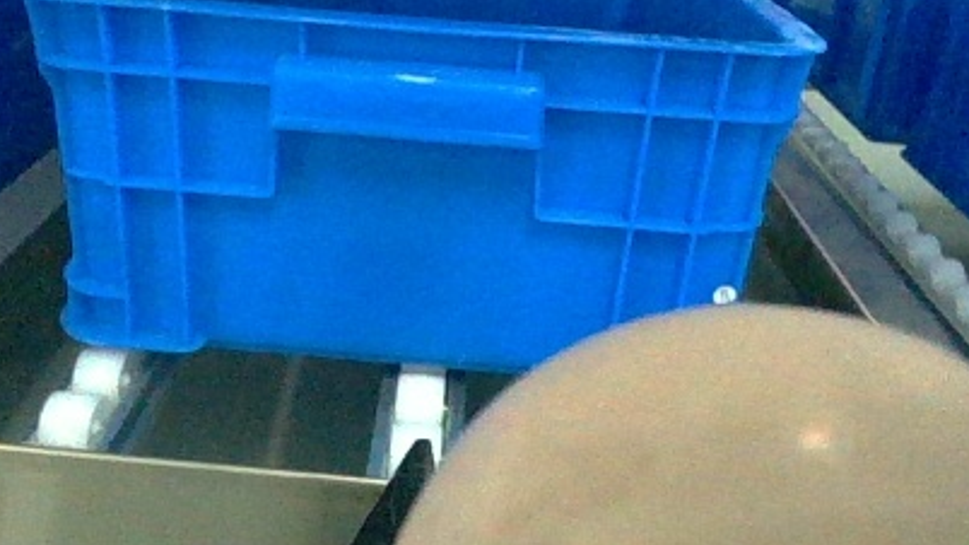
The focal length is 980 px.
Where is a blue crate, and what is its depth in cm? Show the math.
Location: (476, 148)
Edge pixels: (59, 111), (773, 152)
Apparent span = sqrt((773 - 59)^2 + (152 - 111)^2) = 715 px
True span: about 29.0 cm
Distance from the camera = focal length * true span / apparent span = 980 * 29.0 / 715 = 39.7 cm
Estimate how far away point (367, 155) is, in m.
0.39
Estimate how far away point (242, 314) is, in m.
0.43
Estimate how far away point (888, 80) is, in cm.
79.1
